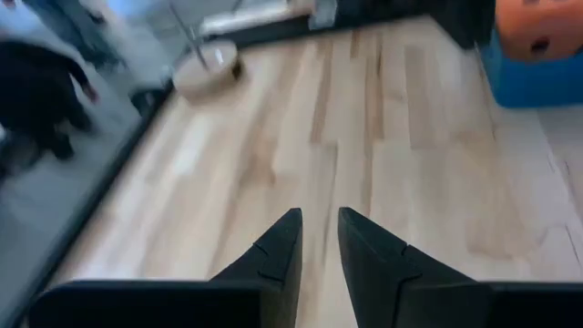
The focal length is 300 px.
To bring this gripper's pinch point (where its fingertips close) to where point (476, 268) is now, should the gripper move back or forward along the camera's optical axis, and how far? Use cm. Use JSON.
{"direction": "forward", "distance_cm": 14.5}

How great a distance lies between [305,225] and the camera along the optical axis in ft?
1.082

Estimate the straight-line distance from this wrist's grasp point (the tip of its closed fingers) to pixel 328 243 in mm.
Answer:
210

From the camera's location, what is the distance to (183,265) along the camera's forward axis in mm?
344

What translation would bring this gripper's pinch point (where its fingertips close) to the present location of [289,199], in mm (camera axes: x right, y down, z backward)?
(-16, 21, -247)

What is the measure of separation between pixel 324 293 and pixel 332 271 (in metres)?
0.022

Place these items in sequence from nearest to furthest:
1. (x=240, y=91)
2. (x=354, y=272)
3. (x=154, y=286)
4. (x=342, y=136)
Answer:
(x=154, y=286) < (x=354, y=272) < (x=342, y=136) < (x=240, y=91)

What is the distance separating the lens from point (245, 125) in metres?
0.470

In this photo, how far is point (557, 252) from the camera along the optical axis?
244 millimetres

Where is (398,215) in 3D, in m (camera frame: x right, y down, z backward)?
(0.108, 0.050, -0.305)

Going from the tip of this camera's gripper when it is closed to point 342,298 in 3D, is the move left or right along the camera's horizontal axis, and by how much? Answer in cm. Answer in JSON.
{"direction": "right", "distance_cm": 3.4}

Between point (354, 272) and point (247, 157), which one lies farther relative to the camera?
point (247, 157)

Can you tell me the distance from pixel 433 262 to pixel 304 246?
25.7 cm

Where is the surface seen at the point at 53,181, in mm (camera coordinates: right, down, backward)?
(-1835, 114, -2224)

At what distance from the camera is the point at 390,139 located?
36.7 cm

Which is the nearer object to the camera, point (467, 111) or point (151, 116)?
point (467, 111)

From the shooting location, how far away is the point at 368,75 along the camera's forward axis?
454mm

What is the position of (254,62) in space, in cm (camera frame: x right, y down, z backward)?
(-7.8, -20.6, -58.1)

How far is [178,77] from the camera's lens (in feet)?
1.863

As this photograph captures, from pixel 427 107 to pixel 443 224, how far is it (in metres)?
0.167

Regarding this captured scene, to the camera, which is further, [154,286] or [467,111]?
[467,111]

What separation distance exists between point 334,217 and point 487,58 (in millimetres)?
280

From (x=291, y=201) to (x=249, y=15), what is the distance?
548mm

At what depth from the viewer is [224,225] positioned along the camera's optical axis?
36.2 cm

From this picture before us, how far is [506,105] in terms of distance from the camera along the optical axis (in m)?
0.339

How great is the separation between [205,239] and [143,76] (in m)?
3.060

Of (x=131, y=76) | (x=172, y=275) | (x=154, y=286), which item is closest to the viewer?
(x=154, y=286)
